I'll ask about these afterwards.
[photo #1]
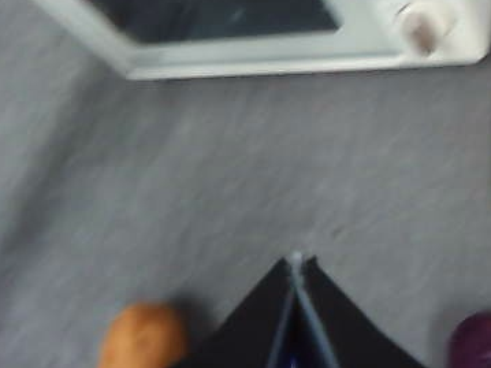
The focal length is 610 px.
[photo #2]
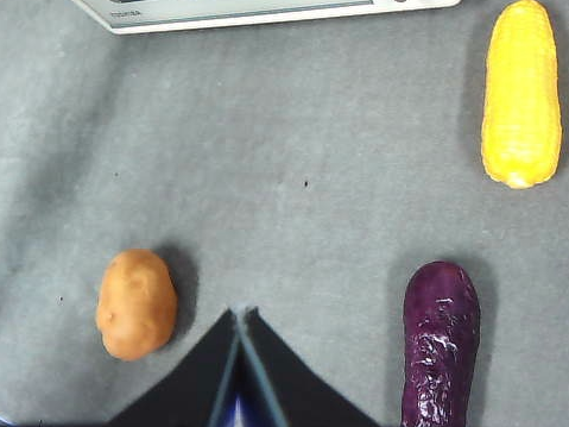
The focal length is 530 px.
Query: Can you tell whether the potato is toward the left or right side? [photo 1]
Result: left
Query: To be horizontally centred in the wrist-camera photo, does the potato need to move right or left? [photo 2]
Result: right
